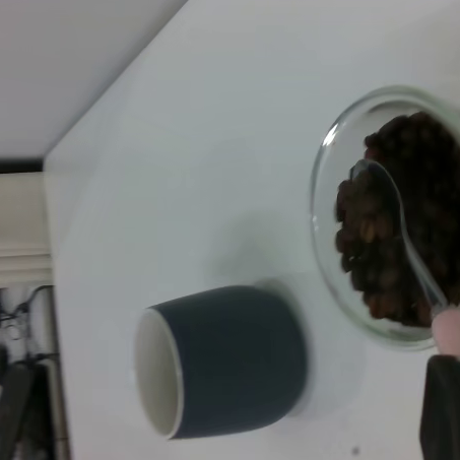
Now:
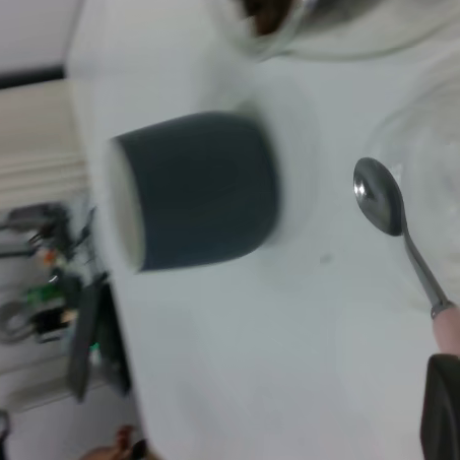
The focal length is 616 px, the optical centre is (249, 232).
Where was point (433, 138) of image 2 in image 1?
out of view
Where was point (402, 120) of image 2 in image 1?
out of view
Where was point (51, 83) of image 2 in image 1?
[26, 175]
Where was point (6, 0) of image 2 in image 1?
[6, 105]
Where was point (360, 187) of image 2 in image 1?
hidden
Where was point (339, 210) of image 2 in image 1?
[376, 409]
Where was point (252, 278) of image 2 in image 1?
[257, 436]
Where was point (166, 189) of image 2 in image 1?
[209, 370]
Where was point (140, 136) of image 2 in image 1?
[184, 312]
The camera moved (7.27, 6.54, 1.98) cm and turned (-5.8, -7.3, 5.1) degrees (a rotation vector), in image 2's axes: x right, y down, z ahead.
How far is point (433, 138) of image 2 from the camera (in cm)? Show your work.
In image 1: out of view, so can't triangulate
Depth by eye: about 24.4 cm
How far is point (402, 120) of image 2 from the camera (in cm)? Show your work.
In image 1: out of view, so can't triangulate
Depth by eye: about 25.8 cm
